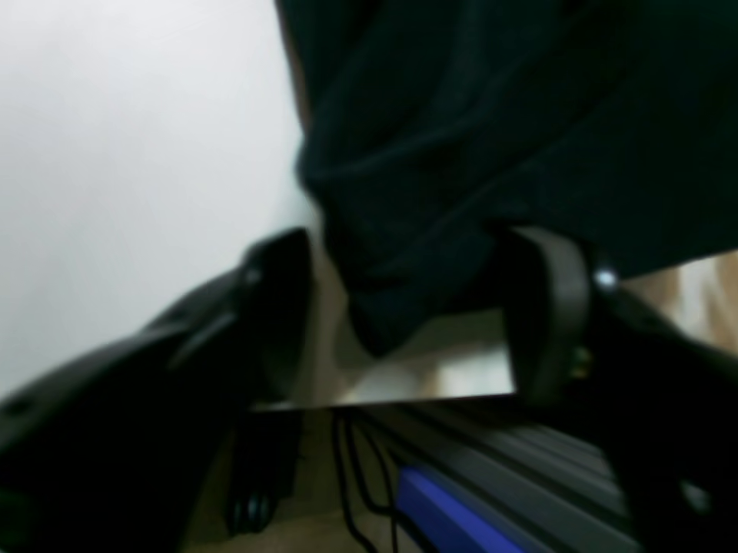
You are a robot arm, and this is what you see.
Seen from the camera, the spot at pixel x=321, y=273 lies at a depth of 12.9 cm.
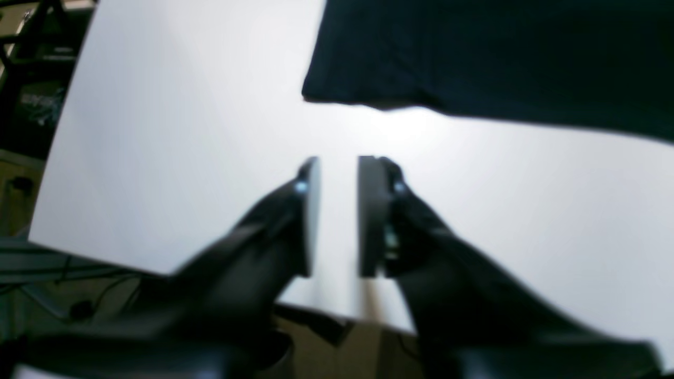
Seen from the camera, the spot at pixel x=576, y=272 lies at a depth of 14.6 cm.
